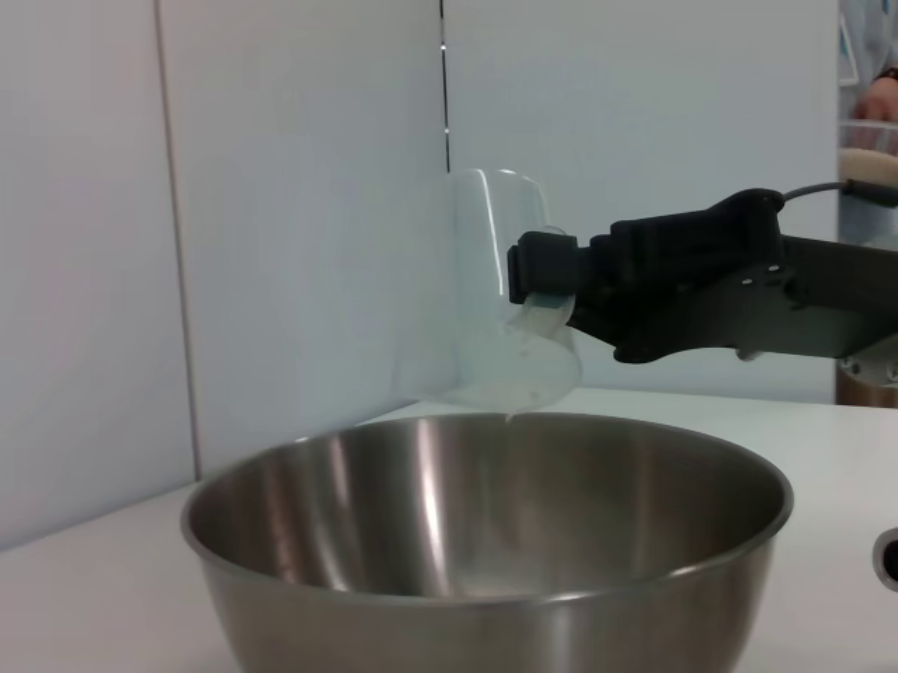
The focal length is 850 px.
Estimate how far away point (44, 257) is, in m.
0.542
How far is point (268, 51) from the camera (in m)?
0.697
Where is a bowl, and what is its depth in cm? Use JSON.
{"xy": [484, 526], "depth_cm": 42.3}
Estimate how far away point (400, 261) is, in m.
0.876
